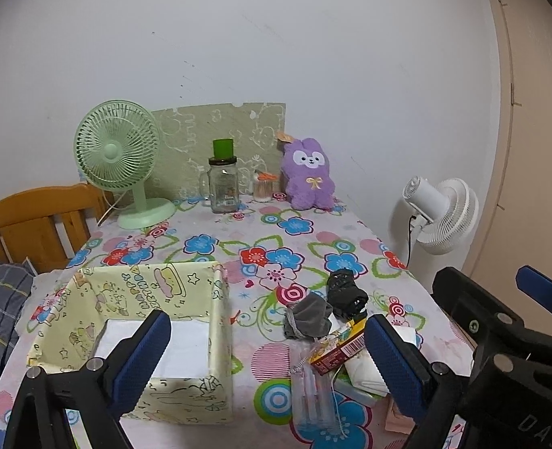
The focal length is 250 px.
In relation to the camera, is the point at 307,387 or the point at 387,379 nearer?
the point at 387,379

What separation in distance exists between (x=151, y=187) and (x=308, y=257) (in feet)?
1.78

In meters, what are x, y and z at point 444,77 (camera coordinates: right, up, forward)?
(0.661, 0.592, 0.677)

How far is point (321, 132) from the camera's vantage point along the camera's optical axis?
0.73 metres

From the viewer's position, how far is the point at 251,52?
58.4cm

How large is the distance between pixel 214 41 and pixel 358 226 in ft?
2.11

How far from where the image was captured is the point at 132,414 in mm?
155

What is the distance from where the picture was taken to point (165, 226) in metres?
0.56

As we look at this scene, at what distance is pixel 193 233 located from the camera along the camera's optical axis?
0.53 metres

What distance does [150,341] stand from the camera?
0.281ft

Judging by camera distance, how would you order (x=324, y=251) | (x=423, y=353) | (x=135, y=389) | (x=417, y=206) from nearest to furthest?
(x=135, y=389)
(x=423, y=353)
(x=324, y=251)
(x=417, y=206)

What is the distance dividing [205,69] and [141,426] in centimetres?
77.5

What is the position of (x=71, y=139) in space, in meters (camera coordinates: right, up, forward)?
(-0.652, 0.294, 0.562)

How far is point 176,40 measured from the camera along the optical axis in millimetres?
523

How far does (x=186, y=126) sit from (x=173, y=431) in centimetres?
70.7

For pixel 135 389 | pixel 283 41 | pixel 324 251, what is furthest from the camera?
pixel 283 41

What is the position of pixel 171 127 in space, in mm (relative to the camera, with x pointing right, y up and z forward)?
(-300, 289, 640)

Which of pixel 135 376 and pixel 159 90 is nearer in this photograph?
pixel 135 376

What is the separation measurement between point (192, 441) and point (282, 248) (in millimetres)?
373

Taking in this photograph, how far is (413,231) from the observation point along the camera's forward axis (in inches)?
30.04

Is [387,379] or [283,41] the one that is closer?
[387,379]

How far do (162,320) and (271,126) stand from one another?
2.246ft

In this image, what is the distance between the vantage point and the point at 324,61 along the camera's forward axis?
62.5 centimetres
